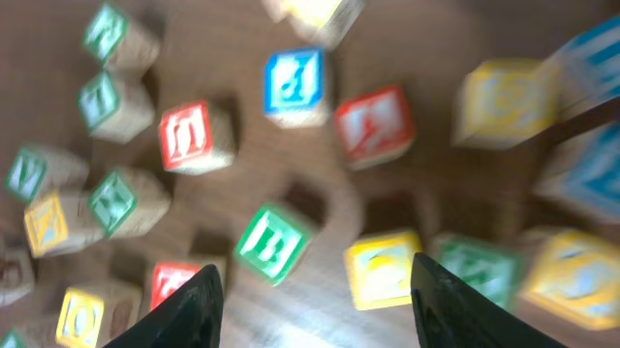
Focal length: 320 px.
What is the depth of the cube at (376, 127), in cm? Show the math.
True size: about 3.6 cm
Endpoints: (339, 141), (410, 116)
Apparent size = sqrt((410 - 339)^2 + (141 - 116)^2) = 75 px
Distance = focal length * true size / apparent size = 320 * 3.6 / 75 = 15.4 cm
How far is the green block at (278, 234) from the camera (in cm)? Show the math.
True size: about 3.4 cm
Endpoints: (255, 270), (292, 214)
Apparent size = sqrt((292 - 255)^2 + (270 - 214)^2) = 67 px
Distance = focal length * true size / apparent size = 320 * 3.4 / 67 = 16.2 cm
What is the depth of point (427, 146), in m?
0.174
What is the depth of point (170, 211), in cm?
21.1
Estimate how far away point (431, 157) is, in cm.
17.3
